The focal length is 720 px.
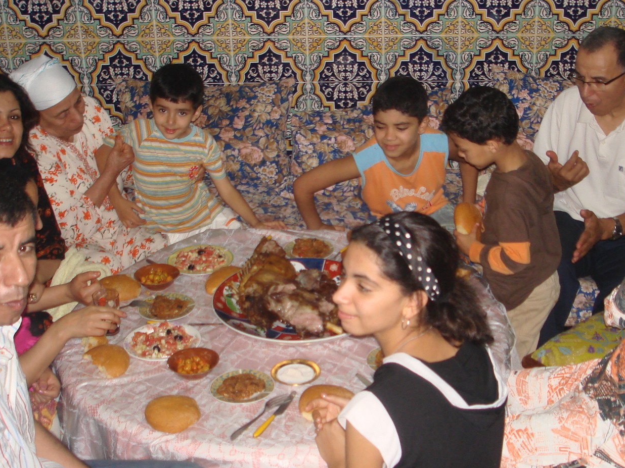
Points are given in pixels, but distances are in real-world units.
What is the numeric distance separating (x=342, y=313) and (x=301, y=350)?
55cm

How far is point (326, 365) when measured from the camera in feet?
8.09

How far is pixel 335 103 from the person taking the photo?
208 inches

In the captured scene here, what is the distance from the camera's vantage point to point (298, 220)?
4.62m

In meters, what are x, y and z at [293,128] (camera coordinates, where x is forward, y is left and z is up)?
(5.07, 0.14, 0.75)

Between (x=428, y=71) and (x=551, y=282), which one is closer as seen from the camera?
(x=551, y=282)

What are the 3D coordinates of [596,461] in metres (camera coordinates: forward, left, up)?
(2.35, -0.95, -0.76)

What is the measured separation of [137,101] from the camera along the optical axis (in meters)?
5.00

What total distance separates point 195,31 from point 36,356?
3.18 metres

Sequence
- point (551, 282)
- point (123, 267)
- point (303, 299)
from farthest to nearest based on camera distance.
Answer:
point (123, 267) > point (551, 282) > point (303, 299)

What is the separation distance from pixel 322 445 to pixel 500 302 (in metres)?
1.51

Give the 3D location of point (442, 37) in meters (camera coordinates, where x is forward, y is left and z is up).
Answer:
(5.04, -0.93, 1.40)

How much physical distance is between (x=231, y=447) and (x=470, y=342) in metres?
0.76

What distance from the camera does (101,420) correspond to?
2.29 m

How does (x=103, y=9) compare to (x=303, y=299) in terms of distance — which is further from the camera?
(x=103, y=9)

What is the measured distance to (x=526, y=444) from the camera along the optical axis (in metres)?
2.45

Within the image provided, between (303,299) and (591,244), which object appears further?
(591,244)

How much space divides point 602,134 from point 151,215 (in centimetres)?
267

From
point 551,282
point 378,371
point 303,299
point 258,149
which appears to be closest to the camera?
point 378,371

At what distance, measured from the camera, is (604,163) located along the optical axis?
13.5ft

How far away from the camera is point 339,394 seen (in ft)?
7.30

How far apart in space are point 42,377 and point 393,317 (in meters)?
1.43

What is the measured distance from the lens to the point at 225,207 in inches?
176
